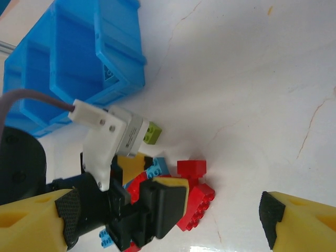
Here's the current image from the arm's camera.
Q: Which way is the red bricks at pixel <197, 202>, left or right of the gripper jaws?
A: right
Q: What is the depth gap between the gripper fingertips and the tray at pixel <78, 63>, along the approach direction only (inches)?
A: 15.0 in
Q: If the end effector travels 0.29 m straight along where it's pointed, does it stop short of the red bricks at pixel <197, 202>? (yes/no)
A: no
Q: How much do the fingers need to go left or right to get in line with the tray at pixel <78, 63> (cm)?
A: 19.5 cm left
